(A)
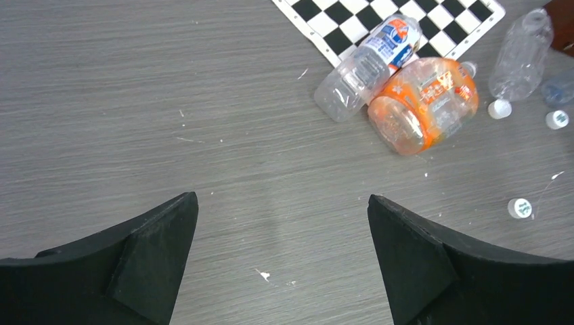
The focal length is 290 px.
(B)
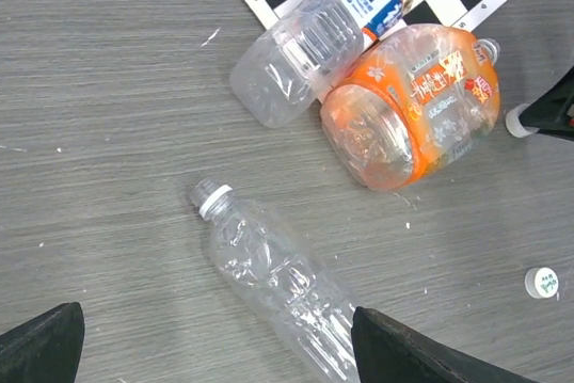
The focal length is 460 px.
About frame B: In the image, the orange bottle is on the right.
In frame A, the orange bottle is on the right.
